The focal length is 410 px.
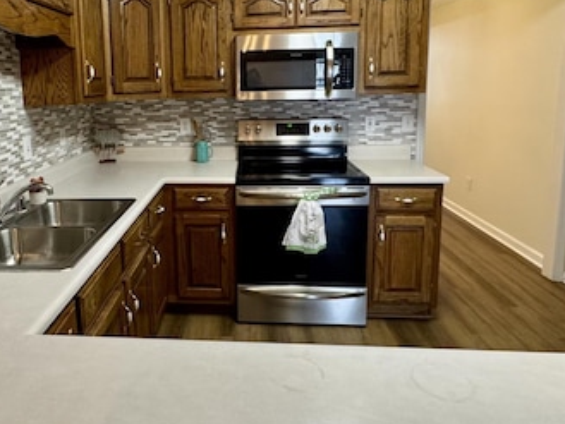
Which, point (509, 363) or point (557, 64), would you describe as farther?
point (557, 64)

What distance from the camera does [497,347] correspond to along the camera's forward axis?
257cm

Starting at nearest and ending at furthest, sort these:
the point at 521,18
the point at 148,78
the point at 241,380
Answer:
the point at 241,380
the point at 148,78
the point at 521,18

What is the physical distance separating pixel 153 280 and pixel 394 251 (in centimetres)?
139

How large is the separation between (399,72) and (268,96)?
31.6 inches

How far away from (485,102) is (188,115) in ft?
9.17

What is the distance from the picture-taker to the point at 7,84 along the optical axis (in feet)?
5.68

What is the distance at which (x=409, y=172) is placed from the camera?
265 centimetres

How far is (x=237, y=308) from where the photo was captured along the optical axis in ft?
8.49

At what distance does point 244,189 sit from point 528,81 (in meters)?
2.51

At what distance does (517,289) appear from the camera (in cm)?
326

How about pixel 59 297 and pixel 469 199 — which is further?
pixel 469 199

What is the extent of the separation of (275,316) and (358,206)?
2.67ft

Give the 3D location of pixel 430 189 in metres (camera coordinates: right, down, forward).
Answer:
(0.79, -0.16, 2.53)

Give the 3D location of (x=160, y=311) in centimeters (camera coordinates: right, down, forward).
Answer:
(-71, 54, 234)

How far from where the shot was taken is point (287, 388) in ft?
2.69

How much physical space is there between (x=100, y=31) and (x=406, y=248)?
217 centimetres

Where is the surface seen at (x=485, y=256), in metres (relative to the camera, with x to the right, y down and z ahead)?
(1.55, 0.29, 3.77)

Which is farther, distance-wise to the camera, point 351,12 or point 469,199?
point 469,199

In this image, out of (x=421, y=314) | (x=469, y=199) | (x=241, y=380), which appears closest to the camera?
(x=241, y=380)

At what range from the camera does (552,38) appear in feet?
10.3

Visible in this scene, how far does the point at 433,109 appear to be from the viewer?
503 centimetres

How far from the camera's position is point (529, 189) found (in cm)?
363
